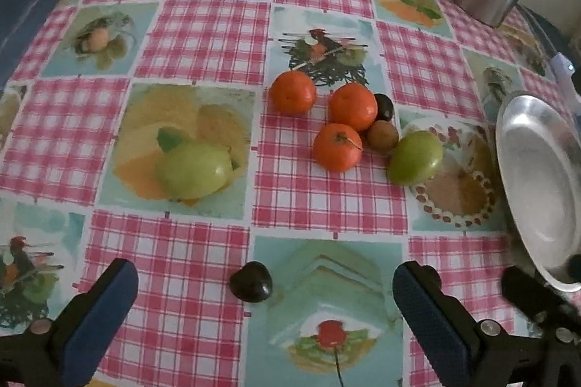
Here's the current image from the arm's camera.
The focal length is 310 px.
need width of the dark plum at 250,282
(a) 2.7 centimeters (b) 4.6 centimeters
a
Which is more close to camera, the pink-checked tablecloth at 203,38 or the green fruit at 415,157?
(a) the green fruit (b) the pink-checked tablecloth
a
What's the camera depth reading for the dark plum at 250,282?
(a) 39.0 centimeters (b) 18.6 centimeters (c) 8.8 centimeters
b
